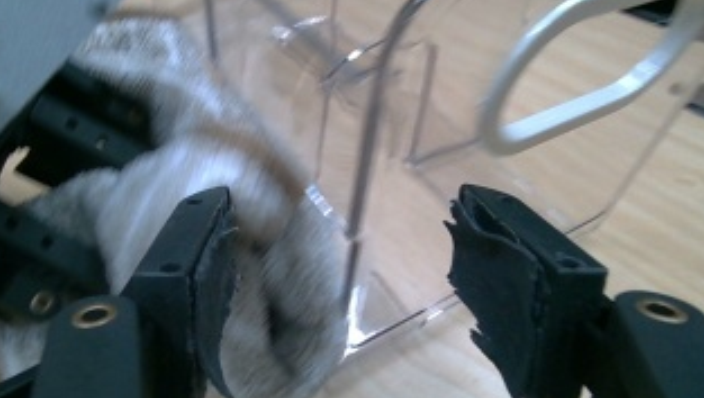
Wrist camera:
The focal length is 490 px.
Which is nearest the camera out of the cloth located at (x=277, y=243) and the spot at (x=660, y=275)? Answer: The cloth located at (x=277, y=243) is the nearer one.
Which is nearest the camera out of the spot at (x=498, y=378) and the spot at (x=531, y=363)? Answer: The spot at (x=531, y=363) is the nearer one.
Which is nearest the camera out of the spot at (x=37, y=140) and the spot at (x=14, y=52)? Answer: The spot at (x=14, y=52) is the nearer one.
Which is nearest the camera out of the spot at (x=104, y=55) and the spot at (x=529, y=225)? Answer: The spot at (x=529, y=225) is the nearer one.
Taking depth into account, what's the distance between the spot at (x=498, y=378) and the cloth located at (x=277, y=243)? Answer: Just about 10.9 centimetres.
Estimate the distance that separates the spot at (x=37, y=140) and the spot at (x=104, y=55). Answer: They're about 3.8 centimetres apart.
